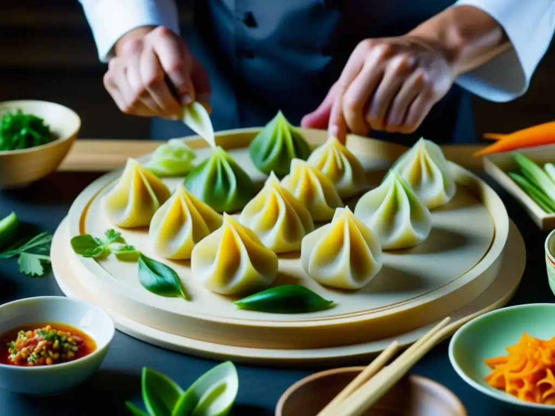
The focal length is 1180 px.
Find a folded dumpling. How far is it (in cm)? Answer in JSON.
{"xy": [233, 260], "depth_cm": 89.6}
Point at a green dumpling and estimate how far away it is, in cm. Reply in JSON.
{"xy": [221, 183], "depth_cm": 104.0}
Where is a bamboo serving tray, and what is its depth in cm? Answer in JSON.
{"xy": [277, 355], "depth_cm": 84.1}
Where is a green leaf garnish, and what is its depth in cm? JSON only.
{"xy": [104, 246], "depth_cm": 95.4}
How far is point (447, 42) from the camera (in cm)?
109.5
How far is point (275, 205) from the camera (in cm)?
97.5
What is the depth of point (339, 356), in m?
0.841
